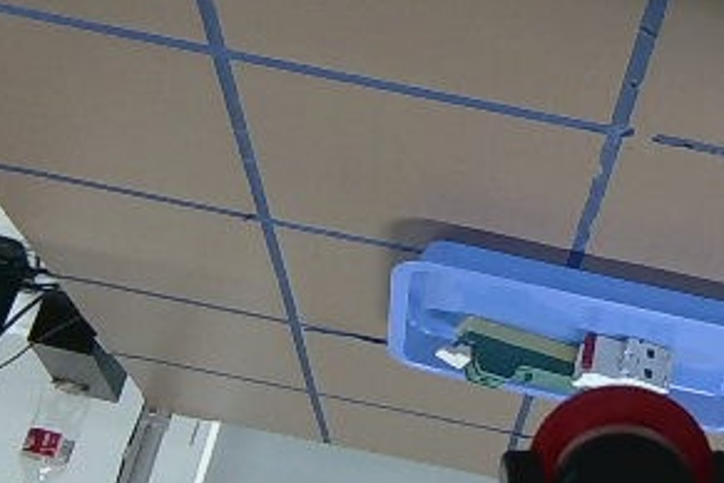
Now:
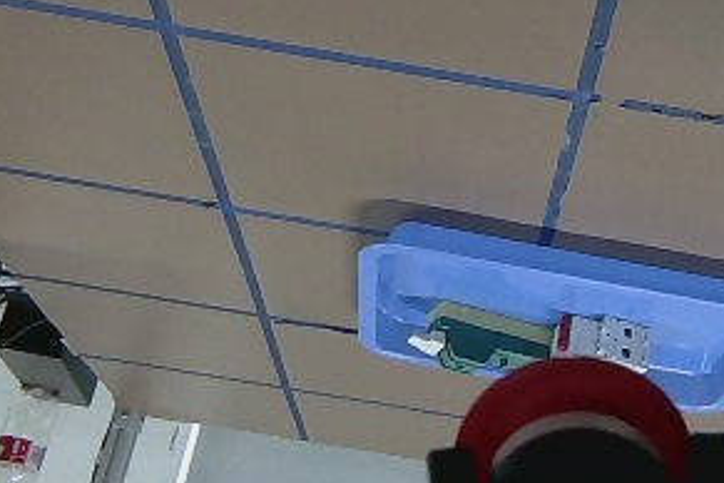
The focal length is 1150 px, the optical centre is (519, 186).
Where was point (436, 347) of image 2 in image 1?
[463, 360]
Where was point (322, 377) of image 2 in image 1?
[347, 383]
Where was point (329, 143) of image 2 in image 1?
[368, 164]
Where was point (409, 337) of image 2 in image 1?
[436, 350]
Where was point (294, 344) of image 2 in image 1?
[323, 352]
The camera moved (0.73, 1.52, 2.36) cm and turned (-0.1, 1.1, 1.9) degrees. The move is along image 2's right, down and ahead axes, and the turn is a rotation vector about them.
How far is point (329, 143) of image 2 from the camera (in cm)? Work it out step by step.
Same point in image 1: (368, 164)
Lens distortion: small
Without the rotation = (368, 164) rotated by (0.1, -1.1, -1.9) degrees = (345, 167)
Parallax in y = 167 - 143 = 24 px
Pixels from centre = 167 - 186 = -19 px
Depth = (focal length * move down - pixels from centre * move ahead) / parallax = (1150 * 1.52 - (-19) * 2.36) / 24 = (1748 - (-44.84)) / 24 = 1792.84 / 24 = 74.7 cm
